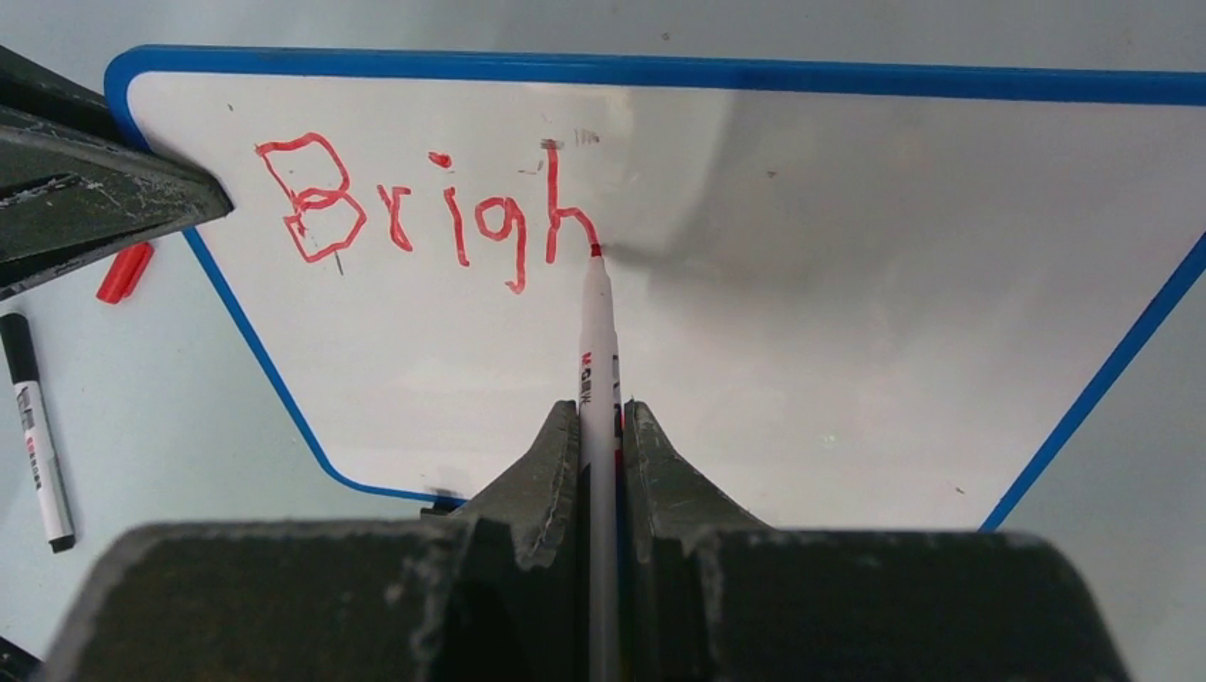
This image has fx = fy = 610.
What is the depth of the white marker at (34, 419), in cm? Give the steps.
True size: about 13.9 cm
Opposite edges: (11, 315), (63, 550)
Apparent size = sqrt((63 - 11)^2 + (550 - 315)^2) = 241 px
Depth = focal length * true size / apparent size = 610 * 13.9 / 241 = 35.2 cm
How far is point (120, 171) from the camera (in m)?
0.17
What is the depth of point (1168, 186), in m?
0.14
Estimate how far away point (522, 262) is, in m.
0.18
